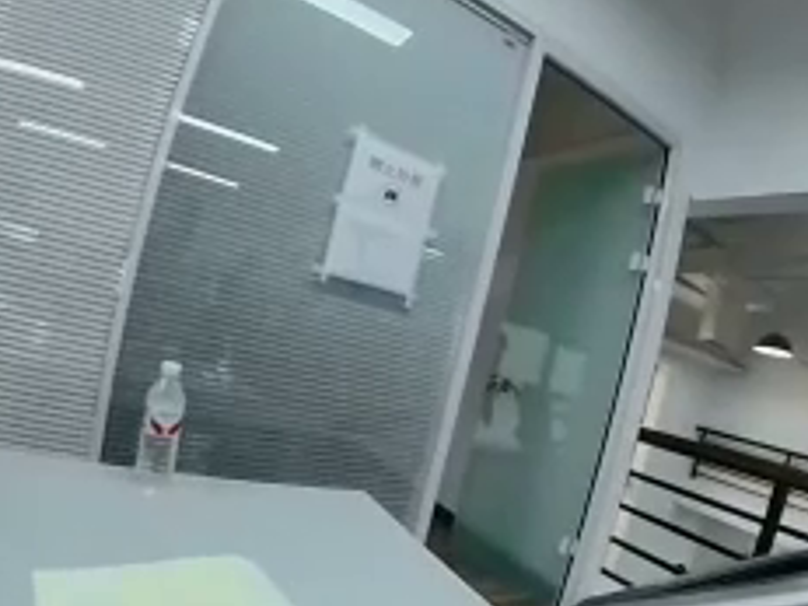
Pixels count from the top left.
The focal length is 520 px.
* **approx. length of the paper notice:** 0.45 meters
* **the paper notice_width:** 0.31 meters
